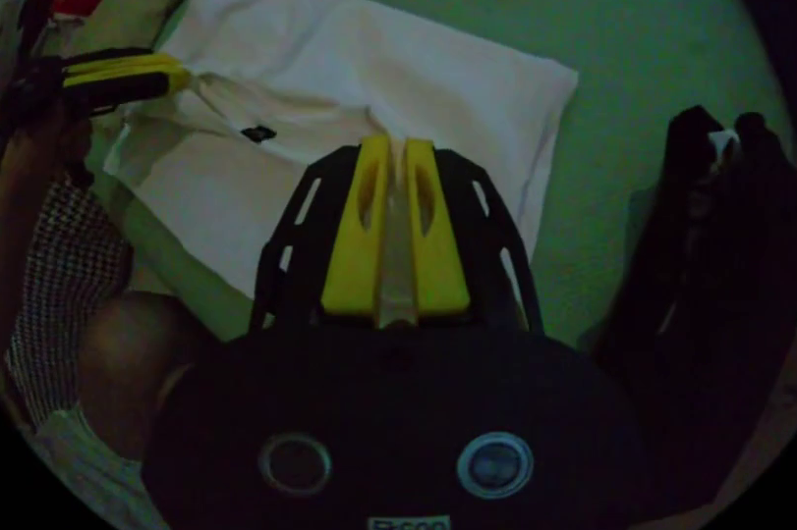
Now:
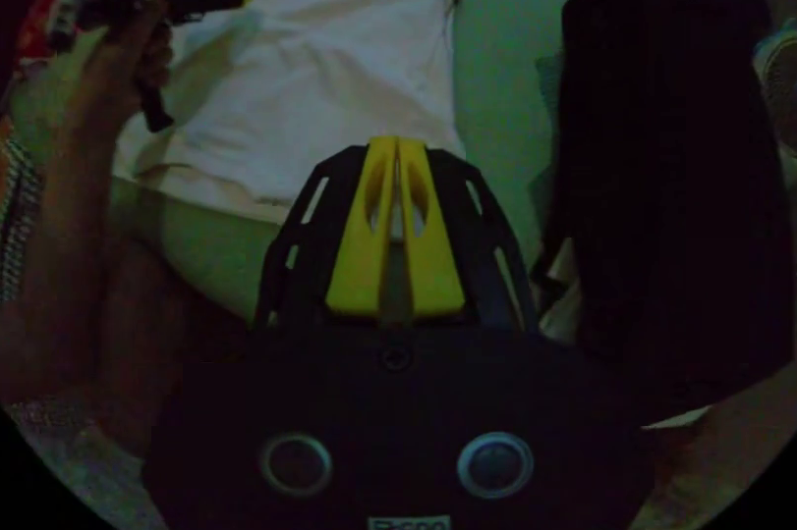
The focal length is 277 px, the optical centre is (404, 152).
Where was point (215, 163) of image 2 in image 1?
[250, 236]
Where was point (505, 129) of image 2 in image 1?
[568, 271]
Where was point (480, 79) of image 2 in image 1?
[560, 206]
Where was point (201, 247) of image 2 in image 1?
[228, 310]
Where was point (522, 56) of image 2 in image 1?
[609, 181]
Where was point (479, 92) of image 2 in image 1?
[554, 224]
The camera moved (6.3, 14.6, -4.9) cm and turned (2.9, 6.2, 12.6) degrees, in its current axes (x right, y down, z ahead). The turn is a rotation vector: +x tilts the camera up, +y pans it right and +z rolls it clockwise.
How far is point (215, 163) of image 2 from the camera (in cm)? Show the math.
In image 1: (250, 236)
Lens distortion: too large to triangulate
Depth ≈ 32.4 cm
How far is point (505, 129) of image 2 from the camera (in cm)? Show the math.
In image 1: (568, 271)
Lens distortion: too large to triangulate
Depth ≈ 34.7 cm
